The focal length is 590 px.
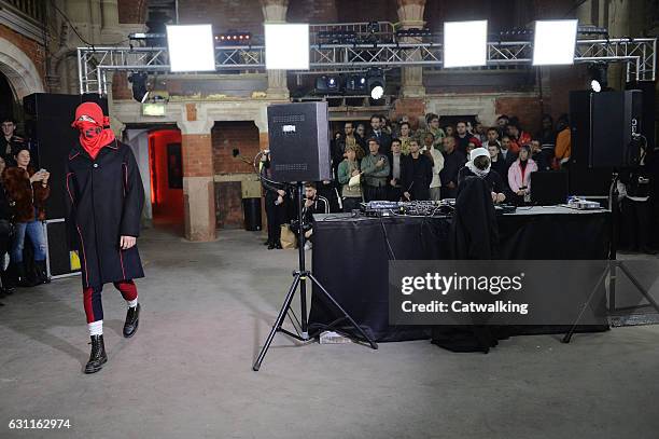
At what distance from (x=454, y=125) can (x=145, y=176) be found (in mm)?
7159

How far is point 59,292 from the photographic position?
22.6 feet

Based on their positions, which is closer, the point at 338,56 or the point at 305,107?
the point at 305,107

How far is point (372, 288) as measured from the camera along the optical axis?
4848mm

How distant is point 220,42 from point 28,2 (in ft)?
9.79

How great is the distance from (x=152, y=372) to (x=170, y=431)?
1.02 metres

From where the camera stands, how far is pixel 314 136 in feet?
14.4

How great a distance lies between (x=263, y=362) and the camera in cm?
432

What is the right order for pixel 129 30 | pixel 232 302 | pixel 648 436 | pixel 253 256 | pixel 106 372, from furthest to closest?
pixel 129 30 → pixel 253 256 → pixel 232 302 → pixel 106 372 → pixel 648 436

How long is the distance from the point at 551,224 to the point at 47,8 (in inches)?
357

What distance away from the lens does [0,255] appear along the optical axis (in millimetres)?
6539

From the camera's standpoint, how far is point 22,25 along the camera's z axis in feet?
28.8

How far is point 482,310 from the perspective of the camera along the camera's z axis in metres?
4.67

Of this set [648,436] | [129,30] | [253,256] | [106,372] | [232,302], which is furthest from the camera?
[129,30]

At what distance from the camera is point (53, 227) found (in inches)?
300

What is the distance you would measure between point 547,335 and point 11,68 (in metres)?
8.10

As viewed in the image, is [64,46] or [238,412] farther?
[64,46]

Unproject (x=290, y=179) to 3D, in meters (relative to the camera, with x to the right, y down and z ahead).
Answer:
(-0.30, -0.30, 4.46)

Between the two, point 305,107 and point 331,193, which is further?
point 331,193

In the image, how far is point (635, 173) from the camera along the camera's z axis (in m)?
8.55

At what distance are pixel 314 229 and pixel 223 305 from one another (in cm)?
183

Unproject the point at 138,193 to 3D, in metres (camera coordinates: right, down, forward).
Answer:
(-1.41, -0.19, 4.35)

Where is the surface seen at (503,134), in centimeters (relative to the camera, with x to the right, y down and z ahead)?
(298, -146, 1008)
